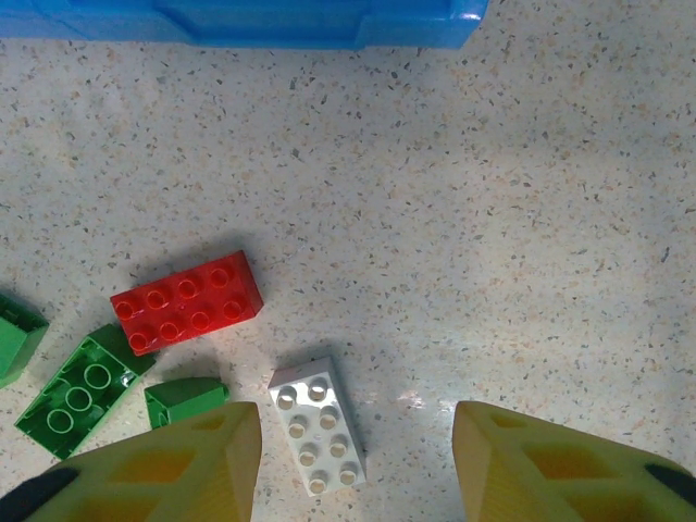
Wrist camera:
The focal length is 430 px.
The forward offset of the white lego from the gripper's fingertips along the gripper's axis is 8.9cm.
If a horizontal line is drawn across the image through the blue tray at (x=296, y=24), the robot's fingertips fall below it.
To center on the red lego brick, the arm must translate left.
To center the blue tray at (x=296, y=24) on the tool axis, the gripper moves 2.2cm to the left and 8.3cm up.
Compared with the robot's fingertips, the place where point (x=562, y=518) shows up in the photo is lower.
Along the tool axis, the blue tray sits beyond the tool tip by 11.1cm.
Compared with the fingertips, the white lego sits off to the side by 2.1cm to the left.
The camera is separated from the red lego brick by 19.9cm.
